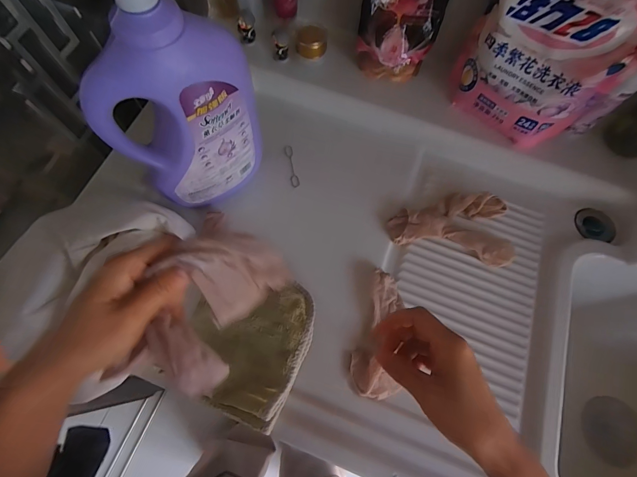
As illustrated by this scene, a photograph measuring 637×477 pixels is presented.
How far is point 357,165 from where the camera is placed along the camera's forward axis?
565 mm

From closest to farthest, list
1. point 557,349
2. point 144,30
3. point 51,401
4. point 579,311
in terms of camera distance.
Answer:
point 51,401 < point 144,30 < point 557,349 < point 579,311

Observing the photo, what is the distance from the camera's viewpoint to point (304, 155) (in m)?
0.557

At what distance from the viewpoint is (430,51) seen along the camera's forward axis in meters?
0.533

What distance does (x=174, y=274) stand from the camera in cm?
23.6

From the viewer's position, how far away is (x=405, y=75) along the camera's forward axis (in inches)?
22.06

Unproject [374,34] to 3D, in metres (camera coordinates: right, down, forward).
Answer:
(0.088, -0.320, 0.515)

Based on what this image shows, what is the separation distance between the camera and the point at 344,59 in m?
0.568

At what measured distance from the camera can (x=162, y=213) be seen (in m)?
0.396

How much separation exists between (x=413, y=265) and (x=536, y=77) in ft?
1.015

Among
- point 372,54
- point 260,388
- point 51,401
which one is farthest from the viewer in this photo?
point 372,54

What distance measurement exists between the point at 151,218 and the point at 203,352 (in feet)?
0.731

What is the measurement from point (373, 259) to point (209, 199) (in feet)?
0.848

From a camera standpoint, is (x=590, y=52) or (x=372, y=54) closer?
(x=590, y=52)

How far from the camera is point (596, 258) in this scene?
49.3cm

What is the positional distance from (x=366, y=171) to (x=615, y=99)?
359mm

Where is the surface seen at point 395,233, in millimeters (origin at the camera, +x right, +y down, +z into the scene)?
(115, -8, 496)

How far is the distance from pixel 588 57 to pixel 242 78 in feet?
1.410

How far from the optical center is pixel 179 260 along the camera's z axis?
9.26 inches

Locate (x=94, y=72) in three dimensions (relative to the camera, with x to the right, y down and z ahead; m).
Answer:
(-0.201, -0.149, 0.294)

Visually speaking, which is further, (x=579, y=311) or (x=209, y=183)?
(x=579, y=311)

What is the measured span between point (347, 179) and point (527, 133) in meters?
0.282

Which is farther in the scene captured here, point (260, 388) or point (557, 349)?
point (557, 349)
